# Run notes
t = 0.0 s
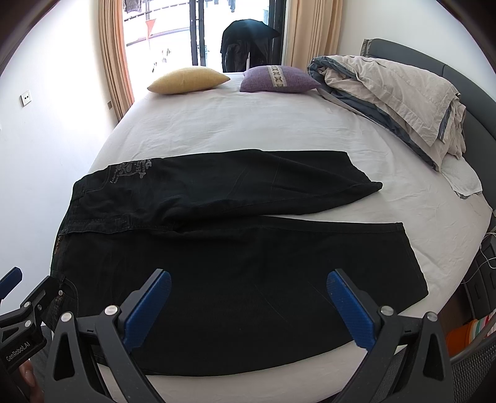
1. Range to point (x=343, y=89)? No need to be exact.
921 mm.
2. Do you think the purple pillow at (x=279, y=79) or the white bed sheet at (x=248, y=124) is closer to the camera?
The white bed sheet, it seems.
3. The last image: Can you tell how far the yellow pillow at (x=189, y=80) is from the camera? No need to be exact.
Estimated at 812 mm.
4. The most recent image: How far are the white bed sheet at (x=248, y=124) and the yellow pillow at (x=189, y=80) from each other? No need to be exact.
They're about 578 mm apart.
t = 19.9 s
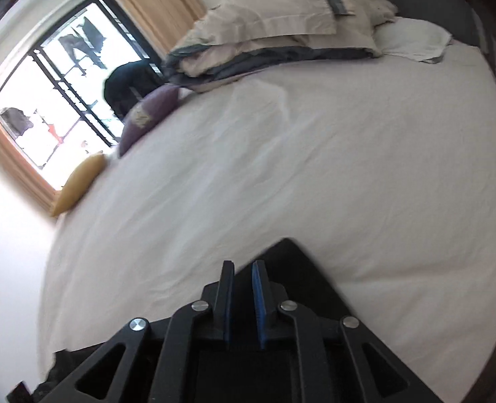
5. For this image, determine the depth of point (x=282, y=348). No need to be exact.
The camera is 64 mm from point (x=282, y=348).
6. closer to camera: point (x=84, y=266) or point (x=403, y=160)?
Looks like point (x=403, y=160).
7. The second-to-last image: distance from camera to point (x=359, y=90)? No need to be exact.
It's 839 mm away.
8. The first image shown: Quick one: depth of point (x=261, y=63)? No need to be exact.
Somewhere near 1906 mm.
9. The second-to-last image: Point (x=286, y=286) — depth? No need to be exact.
Depth: 241 mm.
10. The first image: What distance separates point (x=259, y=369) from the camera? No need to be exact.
Maybe 173 mm.
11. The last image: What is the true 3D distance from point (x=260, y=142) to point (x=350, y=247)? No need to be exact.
Just about 231 mm.
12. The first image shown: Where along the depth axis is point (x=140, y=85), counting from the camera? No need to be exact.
1892 mm, roughly.
